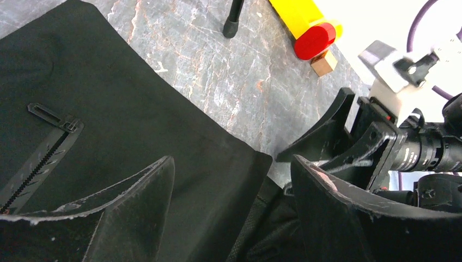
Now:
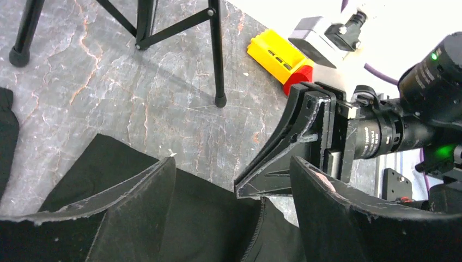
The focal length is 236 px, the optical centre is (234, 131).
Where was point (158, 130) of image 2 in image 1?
[149, 34]
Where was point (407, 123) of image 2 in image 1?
moved
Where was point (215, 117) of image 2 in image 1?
[220, 46]
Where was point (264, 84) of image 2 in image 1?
[276, 33]
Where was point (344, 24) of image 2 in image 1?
moved
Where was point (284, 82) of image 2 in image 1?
[297, 37]
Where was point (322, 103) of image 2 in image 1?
moved
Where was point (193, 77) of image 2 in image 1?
out of view
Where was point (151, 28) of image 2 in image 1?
out of view
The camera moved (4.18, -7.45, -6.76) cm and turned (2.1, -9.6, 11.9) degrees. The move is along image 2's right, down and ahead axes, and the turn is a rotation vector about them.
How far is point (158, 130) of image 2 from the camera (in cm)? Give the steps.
Same point in image 1: (149, 34)
Lens distortion: small
Corrected for the turn = (149, 34) rotated by (-2.1, 9.6, -11.9) degrees = (176, 63)
Parallax in y = 63 - 130 = -67 px
Pixels from centre = 63 - 131 = -68 px
Depth = (focal length × move down - pixels from centre × move ahead) / parallax = (236 × (-7.45) - (-68) × (-6.76)) / (-67) = (-1758.2 - 459.68) / (-67) = -2217.88 / (-67) = 33.1 cm
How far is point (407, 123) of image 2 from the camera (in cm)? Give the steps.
Same point in image 1: it moved, so can't triangulate
Depth ≈ 21.8 cm
